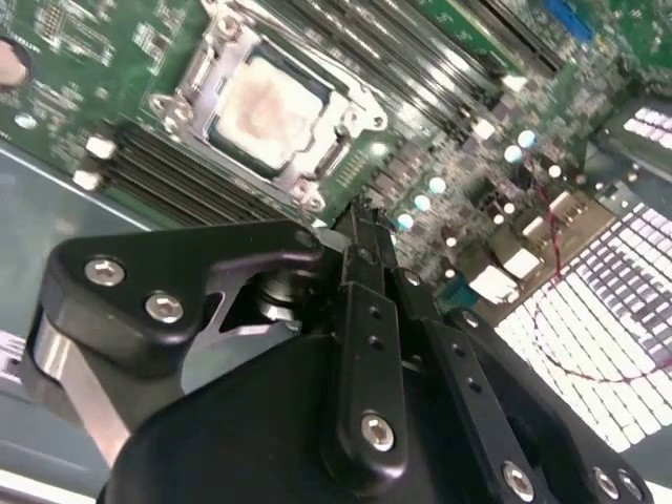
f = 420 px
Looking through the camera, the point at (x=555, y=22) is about 7.4 inches away.
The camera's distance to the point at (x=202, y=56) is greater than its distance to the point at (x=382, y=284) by 3.0 inches.
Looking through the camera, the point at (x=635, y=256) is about 7.2 inches away.
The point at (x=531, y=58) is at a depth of 7.4 inches.
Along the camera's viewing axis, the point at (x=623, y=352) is 6.6 inches out.
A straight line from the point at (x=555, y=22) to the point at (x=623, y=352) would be 5.8 inches long.
